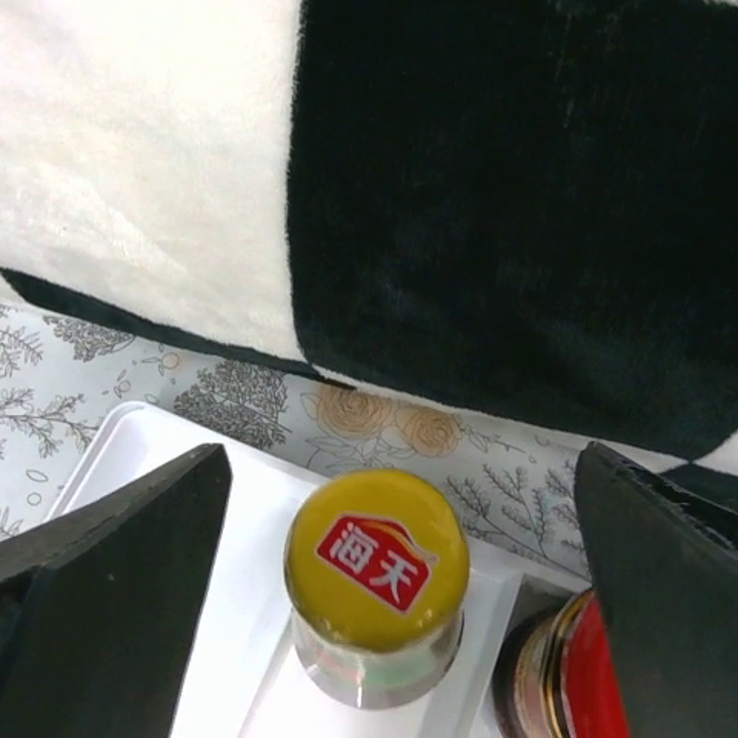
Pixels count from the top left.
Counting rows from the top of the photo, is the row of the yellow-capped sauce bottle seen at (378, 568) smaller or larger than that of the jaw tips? Larger
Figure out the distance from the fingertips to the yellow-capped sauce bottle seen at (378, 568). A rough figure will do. Roughly 4 cm
